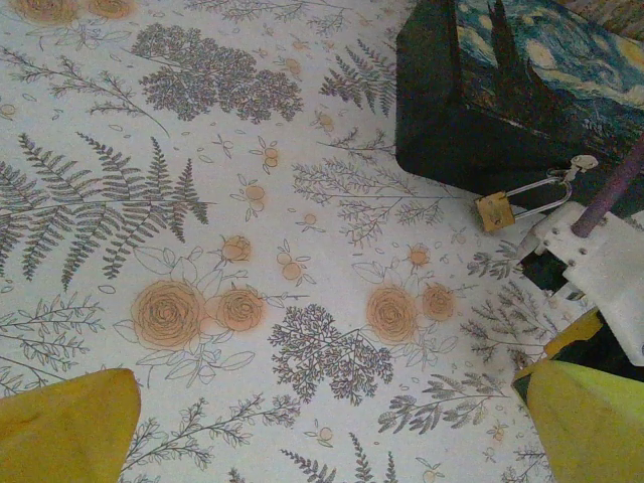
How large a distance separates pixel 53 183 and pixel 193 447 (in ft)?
0.565

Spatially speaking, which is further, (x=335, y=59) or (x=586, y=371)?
(x=335, y=59)

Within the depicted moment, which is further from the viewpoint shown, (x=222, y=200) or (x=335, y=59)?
(x=335, y=59)

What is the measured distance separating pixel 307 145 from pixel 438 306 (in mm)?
159

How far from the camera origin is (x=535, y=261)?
0.675 ft

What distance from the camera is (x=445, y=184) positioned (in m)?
0.346

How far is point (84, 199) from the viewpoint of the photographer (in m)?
0.234

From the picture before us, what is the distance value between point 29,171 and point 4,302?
78 millimetres

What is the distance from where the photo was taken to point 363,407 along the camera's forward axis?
24.7cm

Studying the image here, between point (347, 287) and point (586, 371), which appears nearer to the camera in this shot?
point (586, 371)

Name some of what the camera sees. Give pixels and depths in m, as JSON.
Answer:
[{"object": "white arm link", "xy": [604, 262], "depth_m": 0.190}, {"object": "tiny brass-coloured padlock", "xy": [493, 211], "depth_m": 0.326}, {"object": "dark blue painted swirly-sky box", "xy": [473, 112], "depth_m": 0.264}]

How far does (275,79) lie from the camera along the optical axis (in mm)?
322

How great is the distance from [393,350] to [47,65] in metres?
0.300

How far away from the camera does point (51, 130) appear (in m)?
0.242

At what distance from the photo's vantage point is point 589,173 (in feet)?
1.020

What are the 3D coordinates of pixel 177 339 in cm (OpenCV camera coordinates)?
(-8.5, 5.6, 22.3)

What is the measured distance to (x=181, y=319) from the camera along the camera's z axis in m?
0.228

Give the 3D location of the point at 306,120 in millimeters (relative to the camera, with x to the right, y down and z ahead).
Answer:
(-15, -99, 317)
